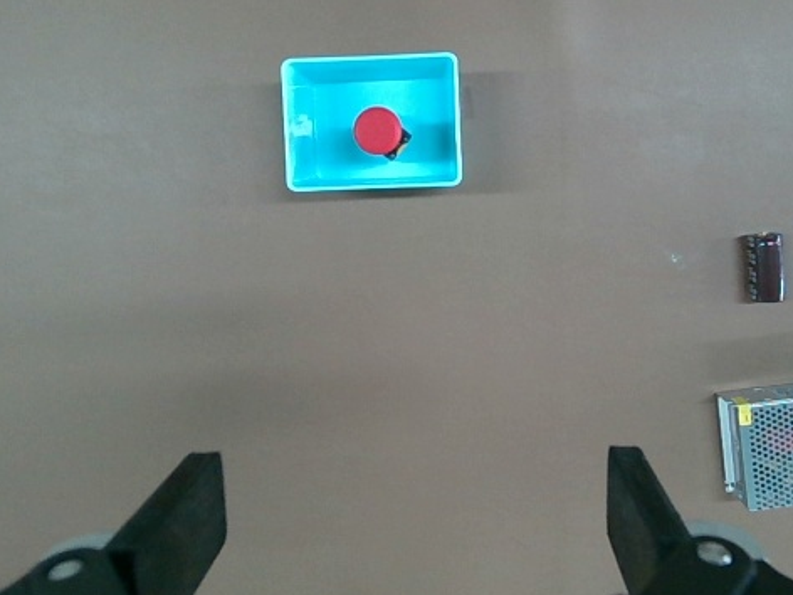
the red button less than 84 centimeters from the end effector fingertips
Answer yes or no.
Answer: yes
